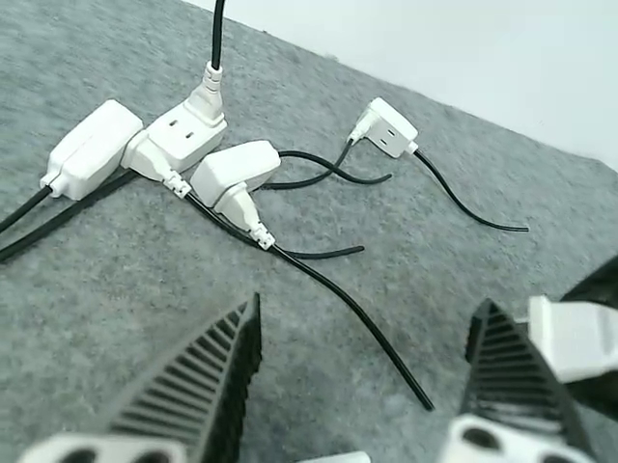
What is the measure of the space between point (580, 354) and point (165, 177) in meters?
0.203

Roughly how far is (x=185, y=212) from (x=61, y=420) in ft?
0.395

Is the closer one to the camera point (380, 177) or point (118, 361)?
point (118, 361)

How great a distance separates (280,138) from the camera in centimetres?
33.3

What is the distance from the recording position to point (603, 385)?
0.100m

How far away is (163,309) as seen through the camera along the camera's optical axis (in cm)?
20.7

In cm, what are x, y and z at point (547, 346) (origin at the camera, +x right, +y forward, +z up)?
(6.0, 10.9, -2.8)

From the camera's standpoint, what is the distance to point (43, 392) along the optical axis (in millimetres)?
166

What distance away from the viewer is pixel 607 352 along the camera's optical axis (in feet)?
0.335

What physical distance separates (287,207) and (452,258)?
0.143 m

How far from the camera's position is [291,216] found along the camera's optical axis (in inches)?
11.29

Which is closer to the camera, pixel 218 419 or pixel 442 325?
pixel 218 419

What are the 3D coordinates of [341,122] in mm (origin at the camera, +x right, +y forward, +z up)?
(31, 390, 99)

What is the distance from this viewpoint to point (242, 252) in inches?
9.84

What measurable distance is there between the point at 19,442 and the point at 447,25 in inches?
19.13

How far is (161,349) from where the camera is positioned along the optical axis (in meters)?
0.196

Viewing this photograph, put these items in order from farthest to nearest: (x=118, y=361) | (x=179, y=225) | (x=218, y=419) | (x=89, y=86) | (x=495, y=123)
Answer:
(x=495, y=123) > (x=89, y=86) > (x=179, y=225) > (x=118, y=361) > (x=218, y=419)

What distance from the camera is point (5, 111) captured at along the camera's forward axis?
0.768ft

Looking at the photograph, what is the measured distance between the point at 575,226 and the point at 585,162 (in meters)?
0.211

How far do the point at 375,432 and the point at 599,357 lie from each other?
5.58 inches

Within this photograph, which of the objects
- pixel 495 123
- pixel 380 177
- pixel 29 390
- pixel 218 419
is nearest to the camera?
pixel 218 419

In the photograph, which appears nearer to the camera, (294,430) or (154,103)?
(294,430)

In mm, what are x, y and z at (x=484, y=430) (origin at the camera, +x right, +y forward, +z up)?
(30, 73, -33)
